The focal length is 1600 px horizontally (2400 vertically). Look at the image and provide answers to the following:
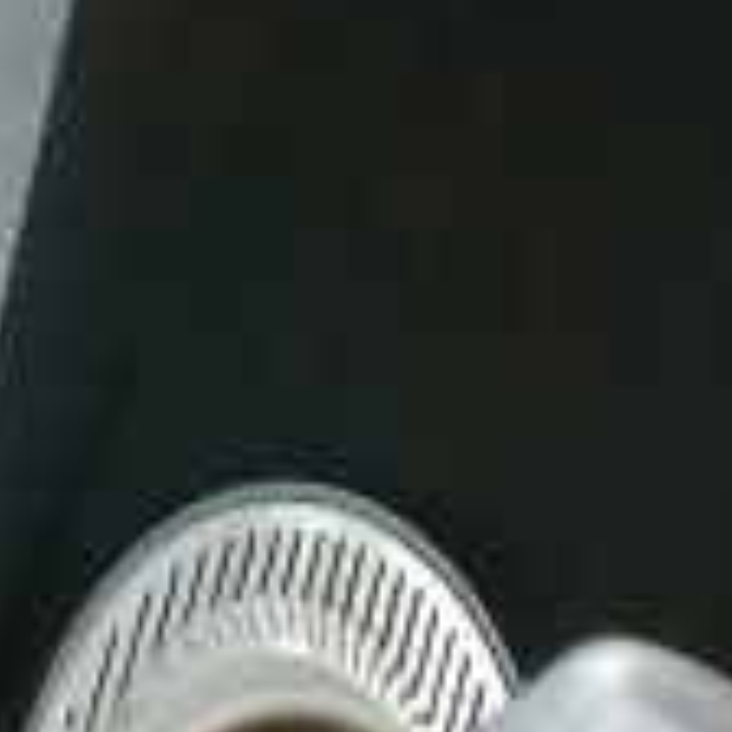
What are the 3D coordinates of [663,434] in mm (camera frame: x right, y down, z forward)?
(87, 13, 471)

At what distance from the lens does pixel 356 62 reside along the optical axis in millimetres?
459

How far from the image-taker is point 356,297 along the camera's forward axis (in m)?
0.46

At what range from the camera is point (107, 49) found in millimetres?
451

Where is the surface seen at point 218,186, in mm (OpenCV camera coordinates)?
(-42, -34, 455)

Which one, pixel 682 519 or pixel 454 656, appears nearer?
pixel 454 656

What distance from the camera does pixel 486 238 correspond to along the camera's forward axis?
46.5cm

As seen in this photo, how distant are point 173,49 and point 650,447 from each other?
0.16 m

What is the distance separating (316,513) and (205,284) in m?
0.06

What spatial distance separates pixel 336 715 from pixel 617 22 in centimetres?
17.2

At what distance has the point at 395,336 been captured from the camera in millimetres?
462

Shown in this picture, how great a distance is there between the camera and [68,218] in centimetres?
45.0

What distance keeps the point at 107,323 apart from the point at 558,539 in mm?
137

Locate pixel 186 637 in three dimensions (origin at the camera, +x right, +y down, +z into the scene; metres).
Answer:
(-0.048, 0.048, 0.426)

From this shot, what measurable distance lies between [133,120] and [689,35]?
0.16m

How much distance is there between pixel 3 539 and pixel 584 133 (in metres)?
0.18

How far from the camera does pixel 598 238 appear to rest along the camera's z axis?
469 millimetres

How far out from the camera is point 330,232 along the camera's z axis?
18.07 inches

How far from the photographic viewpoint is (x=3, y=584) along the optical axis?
44.8cm
